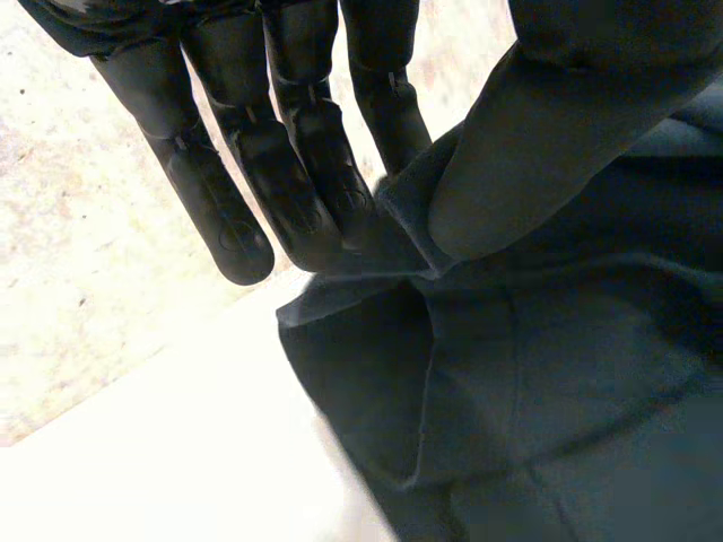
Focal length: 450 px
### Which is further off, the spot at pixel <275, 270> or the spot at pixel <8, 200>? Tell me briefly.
The more distant is the spot at pixel <275, 270>.

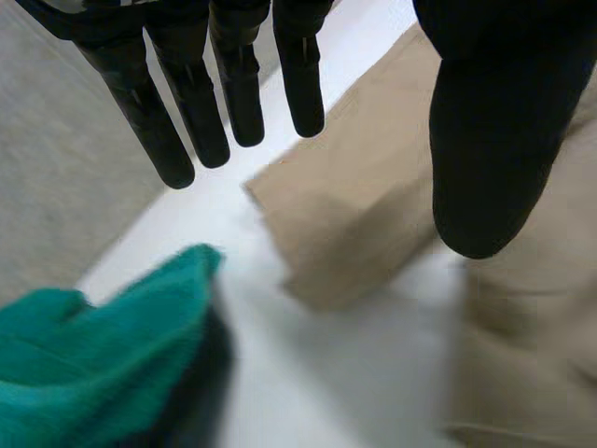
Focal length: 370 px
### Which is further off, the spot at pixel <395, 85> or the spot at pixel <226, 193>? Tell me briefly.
The more distant is the spot at pixel <226, 193>.

